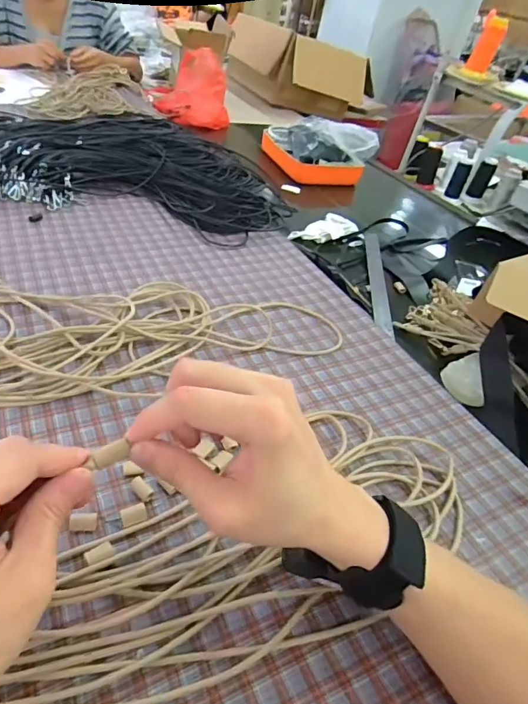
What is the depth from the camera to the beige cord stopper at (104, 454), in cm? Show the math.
Edge pixels: (84, 465), (130, 446)
Physical size across the line of sight ≈ 2.8 cm
Size in pixels = √((130 - 84)² + (465 - 446)²) = 50 px
Focal length ≈ 450 px
Distance = focal length · physical size / size in pixels = 450 · 2.8 / 50 = 25.2 cm
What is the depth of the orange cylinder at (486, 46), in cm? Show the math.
Edge pixels: (496, 11), (470, 71)
Physical size across the line of sight ≈ 14.8 cm
Size in pixels = √((496 - 470)² + (71 - 11)²) = 65 px
Distance = focal length · physical size / size in pixels = 450 · 14.8 / 65 = 102.5 cm
